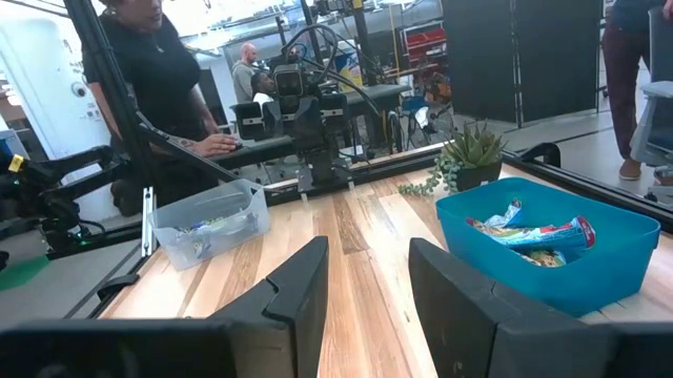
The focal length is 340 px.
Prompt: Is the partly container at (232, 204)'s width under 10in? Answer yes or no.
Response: yes

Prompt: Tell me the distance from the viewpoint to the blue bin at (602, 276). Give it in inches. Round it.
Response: 11in

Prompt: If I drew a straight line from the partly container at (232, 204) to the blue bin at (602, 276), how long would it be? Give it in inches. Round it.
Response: 24in

